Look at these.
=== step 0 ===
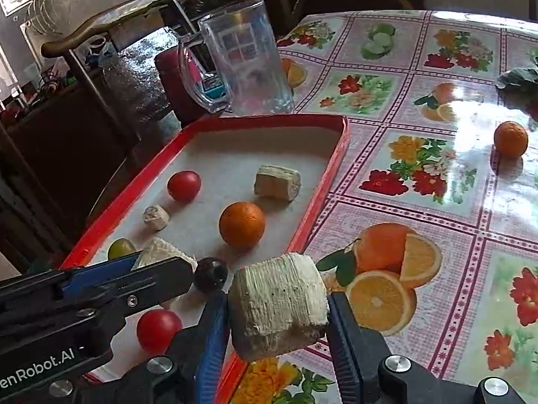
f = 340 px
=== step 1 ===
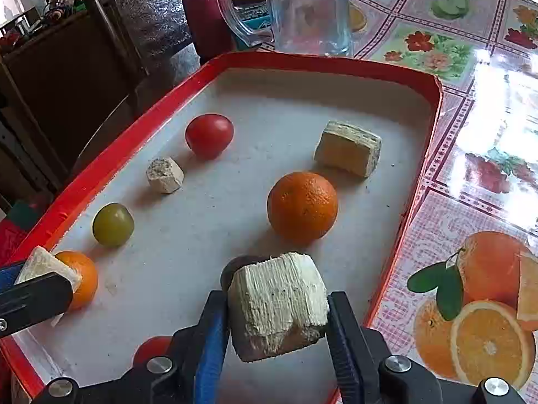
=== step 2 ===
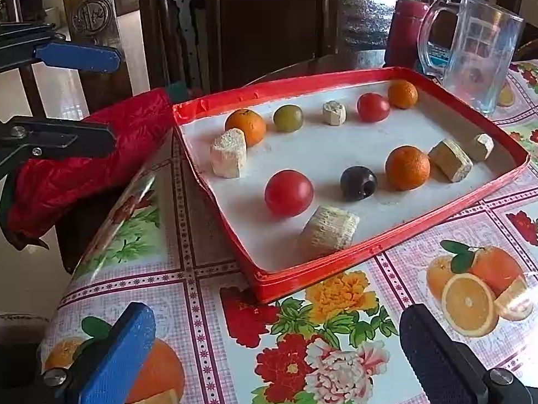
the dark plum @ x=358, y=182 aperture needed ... 2.8 cm
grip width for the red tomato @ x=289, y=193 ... 3.3 cm
